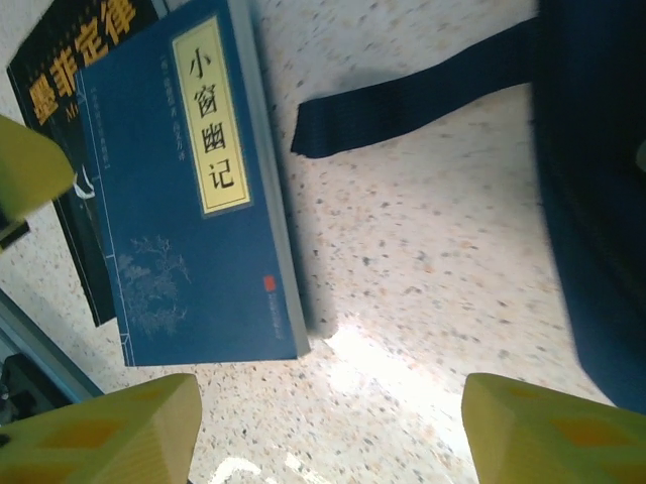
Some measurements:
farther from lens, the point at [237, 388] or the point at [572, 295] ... the point at [237, 388]
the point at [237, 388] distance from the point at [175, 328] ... 52mm
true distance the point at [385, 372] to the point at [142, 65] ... 207mm
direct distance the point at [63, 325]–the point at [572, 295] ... 343mm
